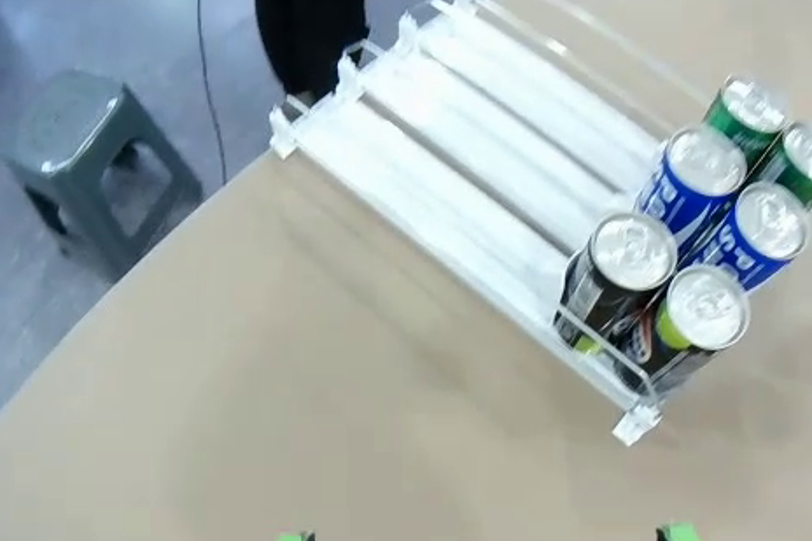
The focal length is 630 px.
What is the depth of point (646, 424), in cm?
42.7
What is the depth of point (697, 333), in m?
0.345
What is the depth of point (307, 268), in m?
0.468
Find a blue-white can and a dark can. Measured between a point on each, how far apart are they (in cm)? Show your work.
Blue-white can: at (699, 177), depth ≈ 35.8 cm
Dark can: at (629, 259), depth ≈ 35.7 cm
Gap across the image ≈ 6.9 cm
Depth gap = 35.8 - 35.7 = 0.1 cm
Distance = √(gap across the image² + depth gap²) = √(6.9² + 0.1²) = 6.9 cm
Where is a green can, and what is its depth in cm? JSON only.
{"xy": [804, 163], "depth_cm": 37.2}
